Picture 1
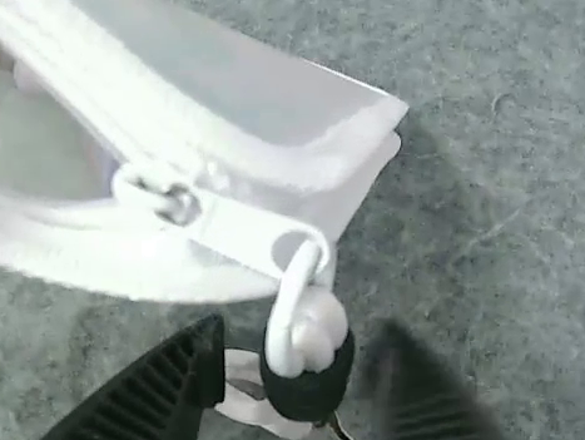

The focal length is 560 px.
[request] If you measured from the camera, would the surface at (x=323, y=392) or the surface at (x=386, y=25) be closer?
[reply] the surface at (x=323, y=392)
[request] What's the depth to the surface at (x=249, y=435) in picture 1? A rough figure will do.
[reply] about 21 centimeters
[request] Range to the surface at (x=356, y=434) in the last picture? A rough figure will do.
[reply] about 21 centimeters
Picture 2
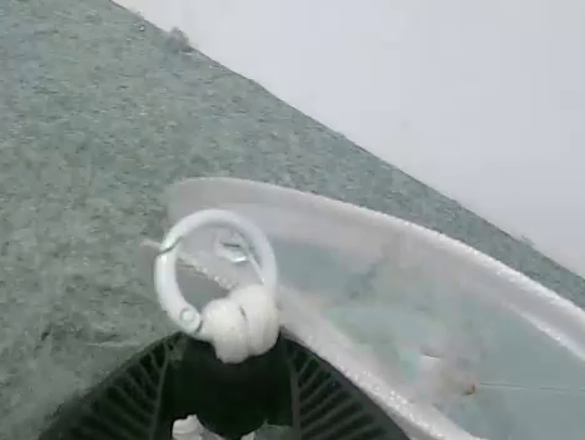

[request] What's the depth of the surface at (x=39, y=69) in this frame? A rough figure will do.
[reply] about 48 centimeters
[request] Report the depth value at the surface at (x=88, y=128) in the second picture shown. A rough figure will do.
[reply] about 44 centimeters
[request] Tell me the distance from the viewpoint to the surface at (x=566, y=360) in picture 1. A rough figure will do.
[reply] about 22 centimeters
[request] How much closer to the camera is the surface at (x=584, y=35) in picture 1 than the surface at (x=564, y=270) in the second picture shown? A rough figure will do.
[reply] 22 centimeters
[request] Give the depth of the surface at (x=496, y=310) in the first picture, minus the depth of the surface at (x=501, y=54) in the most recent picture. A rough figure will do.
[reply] -24 centimeters
